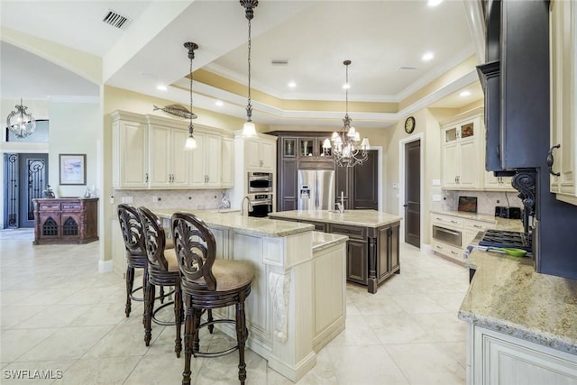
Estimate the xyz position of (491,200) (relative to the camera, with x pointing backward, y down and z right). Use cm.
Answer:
(-451, 14, 341)

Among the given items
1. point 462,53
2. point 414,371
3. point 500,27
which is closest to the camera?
point 500,27

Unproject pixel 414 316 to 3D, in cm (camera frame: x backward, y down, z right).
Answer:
(-275, 127, 129)

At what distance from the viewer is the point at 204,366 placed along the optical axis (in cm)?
198

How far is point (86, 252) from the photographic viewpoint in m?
5.31

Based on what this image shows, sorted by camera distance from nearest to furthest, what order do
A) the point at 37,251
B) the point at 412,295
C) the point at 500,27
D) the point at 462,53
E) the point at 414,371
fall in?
the point at 500,27, the point at 414,371, the point at 412,295, the point at 462,53, the point at 37,251

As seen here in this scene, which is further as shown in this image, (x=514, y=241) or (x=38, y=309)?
(x=38, y=309)

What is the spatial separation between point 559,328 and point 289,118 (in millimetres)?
5575

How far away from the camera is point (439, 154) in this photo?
5137 millimetres

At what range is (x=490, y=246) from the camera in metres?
1.95

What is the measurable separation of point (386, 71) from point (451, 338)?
4.09 m

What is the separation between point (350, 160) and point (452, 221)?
2067 millimetres

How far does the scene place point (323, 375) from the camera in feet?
6.20

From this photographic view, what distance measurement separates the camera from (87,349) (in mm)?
2182

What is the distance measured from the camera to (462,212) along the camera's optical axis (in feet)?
15.8

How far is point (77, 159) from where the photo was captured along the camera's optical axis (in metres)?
6.42

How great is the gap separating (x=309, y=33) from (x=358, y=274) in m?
3.15

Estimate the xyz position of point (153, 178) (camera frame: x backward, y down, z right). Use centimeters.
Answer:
(-422, -23, -212)

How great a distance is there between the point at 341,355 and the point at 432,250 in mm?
3778

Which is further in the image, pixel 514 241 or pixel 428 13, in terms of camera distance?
pixel 428 13

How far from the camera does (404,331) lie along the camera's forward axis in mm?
2463

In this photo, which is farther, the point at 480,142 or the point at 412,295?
the point at 480,142

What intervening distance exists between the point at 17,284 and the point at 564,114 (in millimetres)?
5566
